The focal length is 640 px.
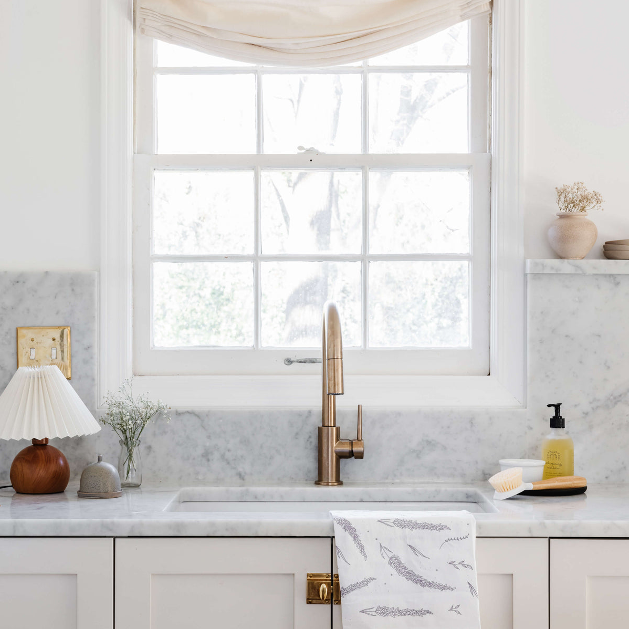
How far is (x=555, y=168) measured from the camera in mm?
1855

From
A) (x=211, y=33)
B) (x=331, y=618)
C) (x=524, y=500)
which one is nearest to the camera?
(x=331, y=618)

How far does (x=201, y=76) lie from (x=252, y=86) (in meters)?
0.16

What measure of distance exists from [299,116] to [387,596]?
1.35m

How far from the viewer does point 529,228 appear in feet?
6.11

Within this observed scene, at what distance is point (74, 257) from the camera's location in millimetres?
1859

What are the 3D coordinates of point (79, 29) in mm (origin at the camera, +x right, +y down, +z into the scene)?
(-679, -822, 1857)

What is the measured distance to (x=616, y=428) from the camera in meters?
1.80

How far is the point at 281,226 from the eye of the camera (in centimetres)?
194

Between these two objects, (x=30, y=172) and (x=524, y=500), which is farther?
(x=30, y=172)

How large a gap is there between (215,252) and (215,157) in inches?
11.1

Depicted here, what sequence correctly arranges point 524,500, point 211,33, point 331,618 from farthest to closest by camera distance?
point 211,33 > point 524,500 > point 331,618

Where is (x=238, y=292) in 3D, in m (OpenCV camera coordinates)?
(-0.23, -0.07, 1.95)

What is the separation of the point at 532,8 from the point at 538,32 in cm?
7

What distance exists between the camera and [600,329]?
181 centimetres

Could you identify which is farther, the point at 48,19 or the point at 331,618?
the point at 48,19

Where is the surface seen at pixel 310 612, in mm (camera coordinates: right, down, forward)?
(-9, 616, 1333)

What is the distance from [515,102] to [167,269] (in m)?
1.13

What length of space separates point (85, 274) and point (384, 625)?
1.21m

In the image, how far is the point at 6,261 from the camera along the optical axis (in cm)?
185

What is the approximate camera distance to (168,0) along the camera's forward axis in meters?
1.84

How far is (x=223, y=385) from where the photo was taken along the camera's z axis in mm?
1862

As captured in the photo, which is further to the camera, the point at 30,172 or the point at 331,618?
the point at 30,172
